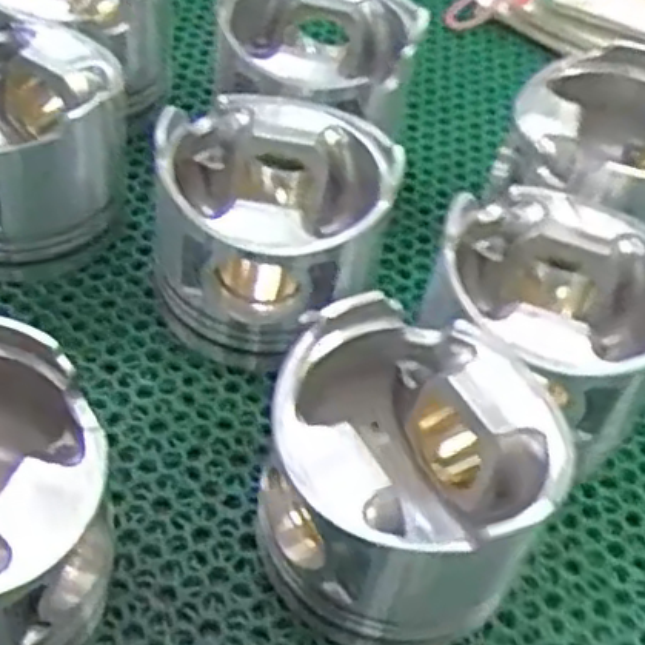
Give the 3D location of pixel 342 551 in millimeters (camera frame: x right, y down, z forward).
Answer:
(7, 83, 357)

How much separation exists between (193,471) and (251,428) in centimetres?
3.6

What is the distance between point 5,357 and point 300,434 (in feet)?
0.38

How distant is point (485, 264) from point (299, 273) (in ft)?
0.31

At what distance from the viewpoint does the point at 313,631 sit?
409mm

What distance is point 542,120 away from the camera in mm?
506

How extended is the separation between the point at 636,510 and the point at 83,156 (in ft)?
1.00

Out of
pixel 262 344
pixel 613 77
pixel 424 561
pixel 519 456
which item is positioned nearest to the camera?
pixel 424 561

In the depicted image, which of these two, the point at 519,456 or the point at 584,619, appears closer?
the point at 519,456

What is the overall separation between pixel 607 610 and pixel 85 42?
36.0 centimetres

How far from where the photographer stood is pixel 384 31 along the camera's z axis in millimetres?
568

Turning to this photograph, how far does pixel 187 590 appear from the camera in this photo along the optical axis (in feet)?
1.35

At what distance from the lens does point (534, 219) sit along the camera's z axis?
18.61 inches

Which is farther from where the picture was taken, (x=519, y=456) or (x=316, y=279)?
(x=316, y=279)

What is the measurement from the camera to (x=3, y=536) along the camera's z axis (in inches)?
12.84

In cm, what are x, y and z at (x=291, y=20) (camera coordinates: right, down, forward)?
(-1.8, -17.0, 55.9)

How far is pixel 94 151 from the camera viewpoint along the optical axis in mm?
464

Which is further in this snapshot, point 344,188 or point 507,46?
point 507,46

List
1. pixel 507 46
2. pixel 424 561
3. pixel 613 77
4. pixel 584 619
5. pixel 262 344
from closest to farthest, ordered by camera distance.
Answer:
1. pixel 424 561
2. pixel 584 619
3. pixel 262 344
4. pixel 613 77
5. pixel 507 46

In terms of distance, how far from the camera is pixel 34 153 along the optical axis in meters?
0.44

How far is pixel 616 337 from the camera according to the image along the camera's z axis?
0.47m

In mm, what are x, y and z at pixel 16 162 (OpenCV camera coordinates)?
(-138, -72, 441)

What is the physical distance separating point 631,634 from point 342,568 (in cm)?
14.5
